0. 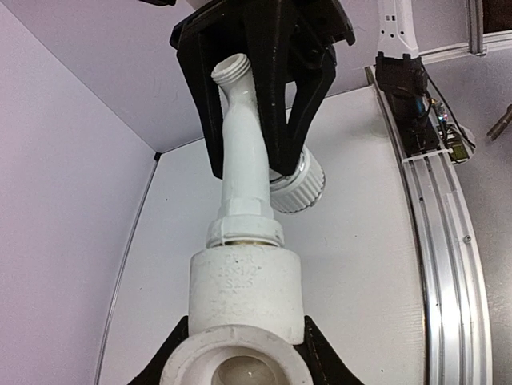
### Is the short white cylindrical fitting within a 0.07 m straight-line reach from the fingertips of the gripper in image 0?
yes

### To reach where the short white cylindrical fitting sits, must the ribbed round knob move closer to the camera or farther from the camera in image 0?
closer

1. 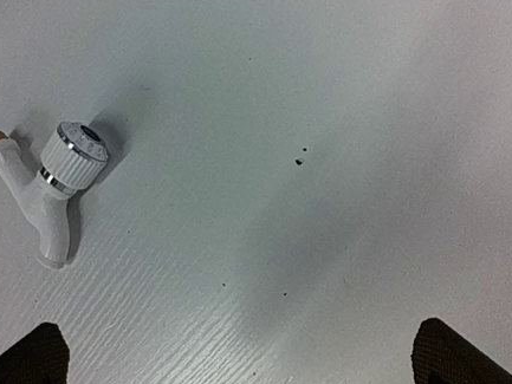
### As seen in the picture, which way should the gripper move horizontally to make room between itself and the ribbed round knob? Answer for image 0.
left

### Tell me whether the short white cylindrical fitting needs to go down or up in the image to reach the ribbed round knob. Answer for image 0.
up

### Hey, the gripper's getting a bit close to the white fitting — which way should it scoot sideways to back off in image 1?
right

